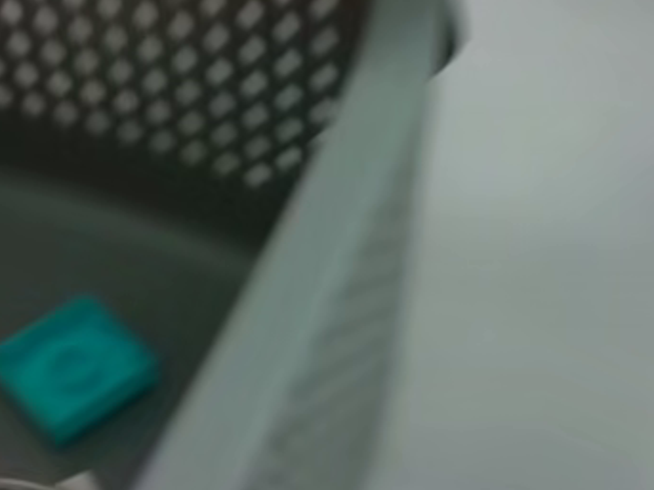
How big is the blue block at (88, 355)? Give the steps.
Real span ≈ 3.4 cm
Edge pixels: (18, 404), (127, 330)
Apparent span = √((127 - 18)² + (404 - 330)²) = 132 px
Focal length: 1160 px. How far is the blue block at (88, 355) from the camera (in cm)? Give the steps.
Depth = focal length × real span / apparent span = 1160 × 3.4 / 132 = 29.9 cm
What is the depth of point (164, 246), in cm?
34.0
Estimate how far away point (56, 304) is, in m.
0.329
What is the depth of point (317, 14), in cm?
26.3
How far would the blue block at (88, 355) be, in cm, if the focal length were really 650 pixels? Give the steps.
Depth = focal length × real span / apparent span = 650 × 3.4 / 132 = 16.7 cm
